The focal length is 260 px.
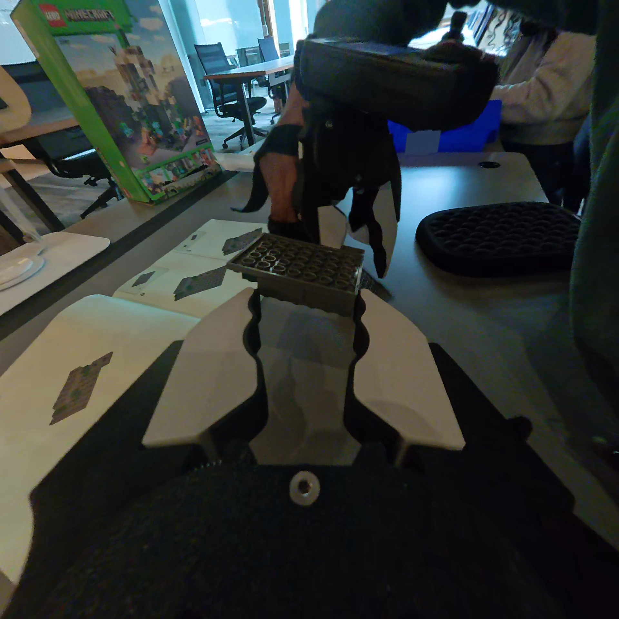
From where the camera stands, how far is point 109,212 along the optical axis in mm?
504

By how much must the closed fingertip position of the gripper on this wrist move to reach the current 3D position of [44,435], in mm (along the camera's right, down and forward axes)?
(-198, 104, 52)

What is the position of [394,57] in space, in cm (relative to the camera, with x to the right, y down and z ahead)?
(4.0, -11.7, 12.1)

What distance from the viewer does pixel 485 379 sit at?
0.197 metres

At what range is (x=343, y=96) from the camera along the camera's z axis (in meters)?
0.152

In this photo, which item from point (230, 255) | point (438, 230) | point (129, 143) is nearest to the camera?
point (438, 230)

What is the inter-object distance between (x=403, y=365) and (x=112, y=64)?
617 millimetres

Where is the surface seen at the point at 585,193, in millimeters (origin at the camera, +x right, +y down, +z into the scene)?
(866, -364, 814)

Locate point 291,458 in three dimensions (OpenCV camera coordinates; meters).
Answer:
(-0.012, 0.099, 0.172)

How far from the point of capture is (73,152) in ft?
4.553

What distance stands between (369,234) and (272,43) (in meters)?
5.314

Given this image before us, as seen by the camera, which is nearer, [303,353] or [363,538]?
[363,538]

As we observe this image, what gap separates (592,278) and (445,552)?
0.197m

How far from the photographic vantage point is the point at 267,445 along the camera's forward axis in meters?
0.179

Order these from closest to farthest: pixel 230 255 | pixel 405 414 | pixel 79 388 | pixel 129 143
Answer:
1. pixel 405 414
2. pixel 79 388
3. pixel 230 255
4. pixel 129 143

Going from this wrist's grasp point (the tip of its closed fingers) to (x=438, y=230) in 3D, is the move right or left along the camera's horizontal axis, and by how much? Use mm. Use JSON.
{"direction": "right", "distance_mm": 157}

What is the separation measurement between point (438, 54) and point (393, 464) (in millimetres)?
161

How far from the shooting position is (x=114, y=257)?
1.245 feet

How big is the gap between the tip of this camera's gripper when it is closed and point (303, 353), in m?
0.099

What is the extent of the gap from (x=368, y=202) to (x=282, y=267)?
0.133 meters

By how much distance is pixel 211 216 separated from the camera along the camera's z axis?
44.4 cm

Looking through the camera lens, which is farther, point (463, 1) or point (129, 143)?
point (129, 143)

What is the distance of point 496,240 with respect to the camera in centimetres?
28.5

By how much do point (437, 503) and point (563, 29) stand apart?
352mm

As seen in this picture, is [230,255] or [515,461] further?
[230,255]

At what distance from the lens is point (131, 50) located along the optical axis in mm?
420

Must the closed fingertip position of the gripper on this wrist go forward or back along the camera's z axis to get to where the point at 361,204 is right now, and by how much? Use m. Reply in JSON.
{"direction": "forward", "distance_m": 0.085}
